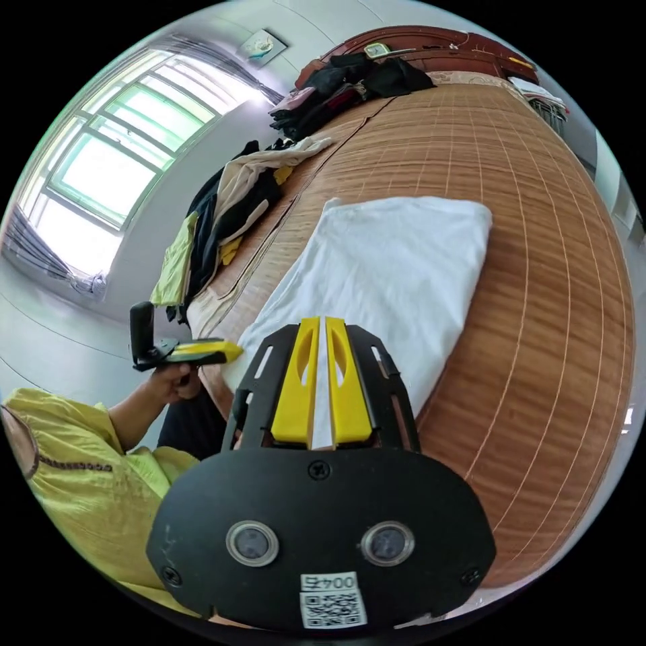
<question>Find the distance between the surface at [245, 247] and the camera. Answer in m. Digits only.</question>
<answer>0.541</answer>
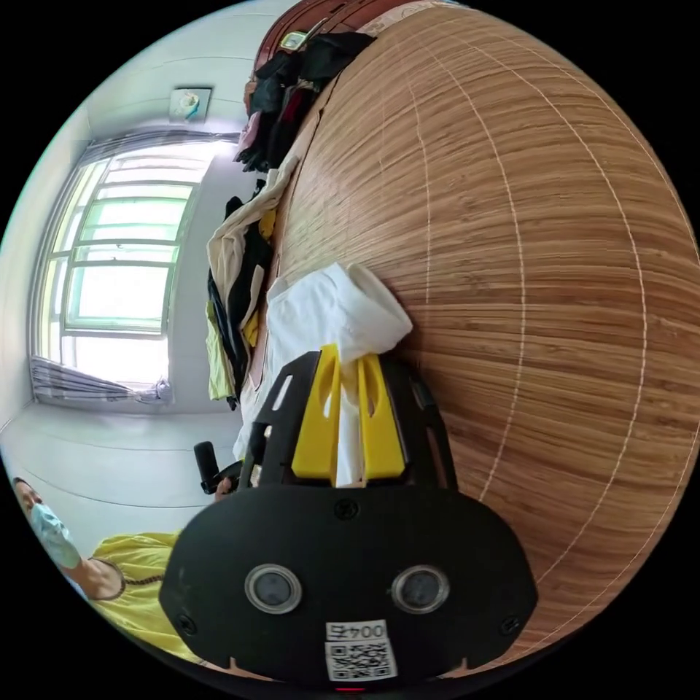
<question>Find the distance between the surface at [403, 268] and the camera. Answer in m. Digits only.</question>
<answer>0.151</answer>
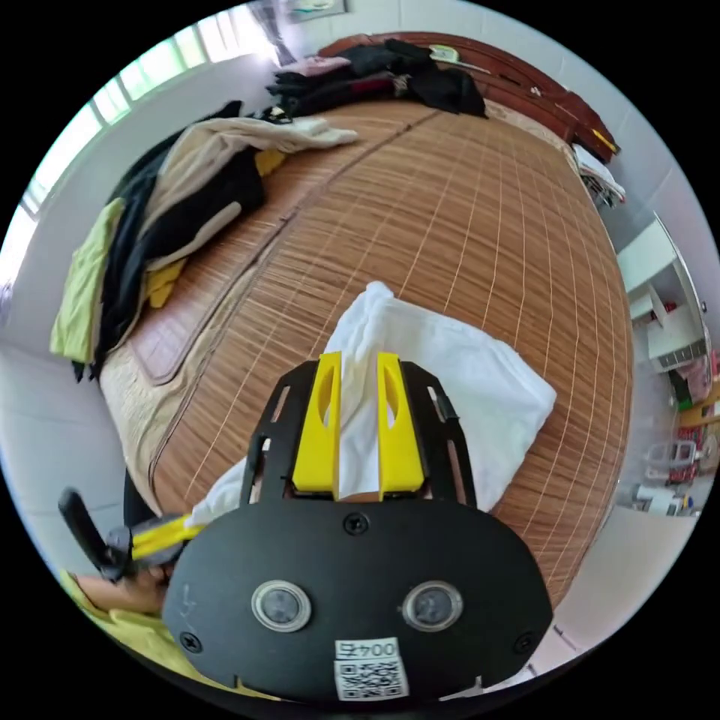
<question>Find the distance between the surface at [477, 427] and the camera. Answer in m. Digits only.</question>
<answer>0.212</answer>
